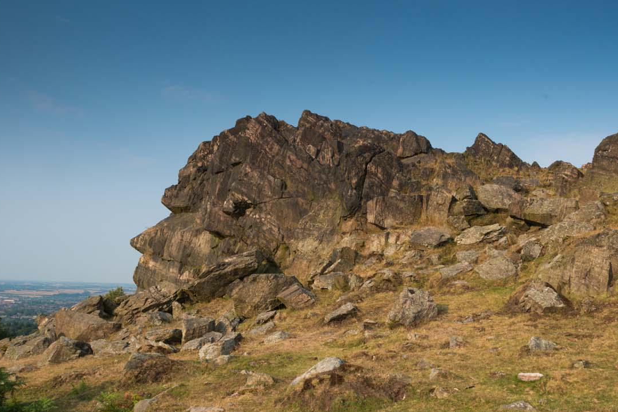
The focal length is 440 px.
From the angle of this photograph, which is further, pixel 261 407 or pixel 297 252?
pixel 297 252

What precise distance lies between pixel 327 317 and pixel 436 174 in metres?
27.5

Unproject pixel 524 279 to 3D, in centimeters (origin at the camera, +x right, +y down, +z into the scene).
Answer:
(1525, 521, 3034)

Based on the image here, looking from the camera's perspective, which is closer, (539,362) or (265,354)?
(539,362)

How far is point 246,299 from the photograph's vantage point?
3697 cm

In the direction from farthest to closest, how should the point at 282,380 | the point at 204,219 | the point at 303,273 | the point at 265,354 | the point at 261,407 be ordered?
the point at 204,219 → the point at 303,273 → the point at 265,354 → the point at 282,380 → the point at 261,407

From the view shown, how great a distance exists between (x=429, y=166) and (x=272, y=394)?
41.2 metres

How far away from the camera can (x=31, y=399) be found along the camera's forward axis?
66.3 ft

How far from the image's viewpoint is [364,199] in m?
49.4

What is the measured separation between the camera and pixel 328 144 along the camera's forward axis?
5301 centimetres

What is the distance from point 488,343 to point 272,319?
1674 cm

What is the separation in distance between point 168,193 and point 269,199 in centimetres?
2175

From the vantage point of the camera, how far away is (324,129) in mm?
56692

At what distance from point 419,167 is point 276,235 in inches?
762

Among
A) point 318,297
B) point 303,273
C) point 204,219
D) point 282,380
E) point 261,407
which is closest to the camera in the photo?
point 261,407

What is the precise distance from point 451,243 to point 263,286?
1784 cm

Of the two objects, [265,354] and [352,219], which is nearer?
[265,354]

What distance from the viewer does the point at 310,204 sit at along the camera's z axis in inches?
2000

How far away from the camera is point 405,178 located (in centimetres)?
5094

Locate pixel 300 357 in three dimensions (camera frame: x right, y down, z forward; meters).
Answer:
(-0.39, 7.94, 23.47)

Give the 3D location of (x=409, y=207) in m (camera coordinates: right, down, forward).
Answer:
(10.75, 0.18, 46.41)

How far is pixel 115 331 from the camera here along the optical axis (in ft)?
120

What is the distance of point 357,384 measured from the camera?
16315mm
